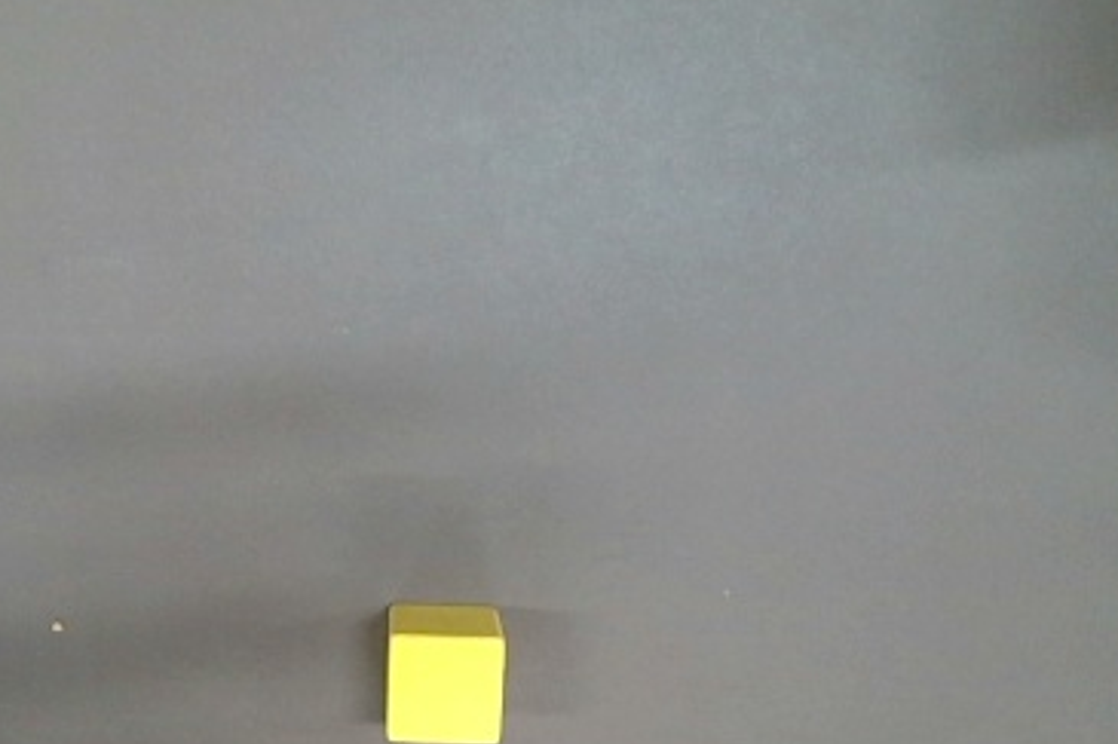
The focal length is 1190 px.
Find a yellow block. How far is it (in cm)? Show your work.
Pixel: (445, 647)
Endpoints: (443, 741), (448, 607)
Size in the image = sqrt((448 - 443)**2 + (741 - 607)**2) = 134 px
True size ~ 6.0 cm
Distance from the camera = focal length * true size / size in the image = 1190 * 6.0 / 134 = 53.3 cm
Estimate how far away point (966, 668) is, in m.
0.554
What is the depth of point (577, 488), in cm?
53.9
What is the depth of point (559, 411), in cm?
53.1
